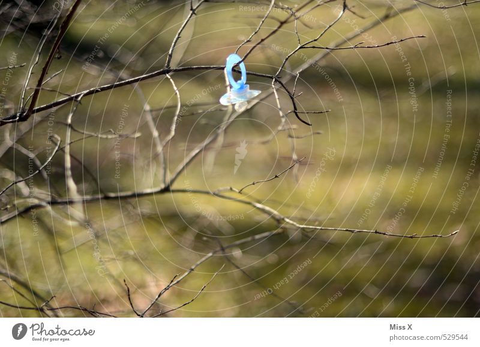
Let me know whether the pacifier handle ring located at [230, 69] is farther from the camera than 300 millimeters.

Yes.

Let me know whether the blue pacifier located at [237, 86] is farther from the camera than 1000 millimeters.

No.

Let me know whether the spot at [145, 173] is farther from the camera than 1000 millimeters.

No.

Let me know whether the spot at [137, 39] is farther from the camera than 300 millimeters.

Yes.

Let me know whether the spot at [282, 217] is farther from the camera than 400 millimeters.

Yes.

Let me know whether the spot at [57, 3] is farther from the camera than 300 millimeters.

Yes.

